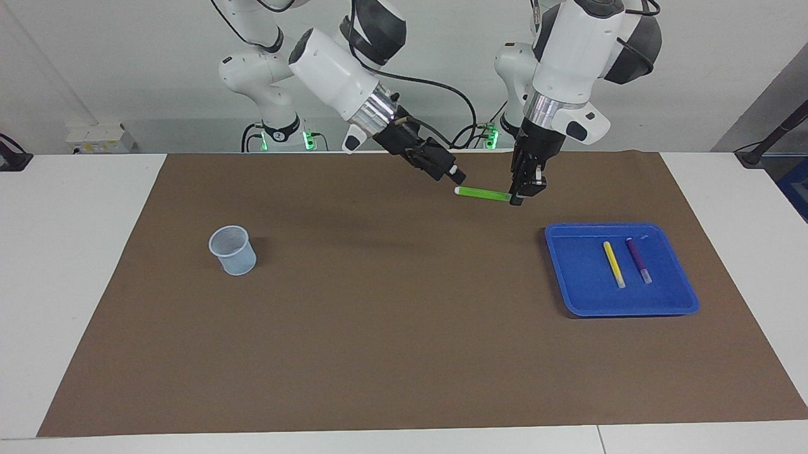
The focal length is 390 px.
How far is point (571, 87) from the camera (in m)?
0.550
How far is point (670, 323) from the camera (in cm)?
92.4
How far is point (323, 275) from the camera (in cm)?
98.6
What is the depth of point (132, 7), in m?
1.438
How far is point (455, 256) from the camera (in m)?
1.022
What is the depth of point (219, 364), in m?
0.854
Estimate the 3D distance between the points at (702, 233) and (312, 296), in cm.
107.7
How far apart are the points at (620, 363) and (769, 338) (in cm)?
38.4
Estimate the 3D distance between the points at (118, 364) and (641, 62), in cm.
115.0
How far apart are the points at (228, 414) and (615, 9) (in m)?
0.961
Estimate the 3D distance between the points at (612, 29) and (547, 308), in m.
0.637
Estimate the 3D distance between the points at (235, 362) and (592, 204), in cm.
103.0
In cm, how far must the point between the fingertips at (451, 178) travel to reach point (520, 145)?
14.3
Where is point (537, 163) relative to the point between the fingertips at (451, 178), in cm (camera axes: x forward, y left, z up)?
-8.9, -13.3, 1.4
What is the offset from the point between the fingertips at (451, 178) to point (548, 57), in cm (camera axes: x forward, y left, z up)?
-18.3, -11.6, 14.9
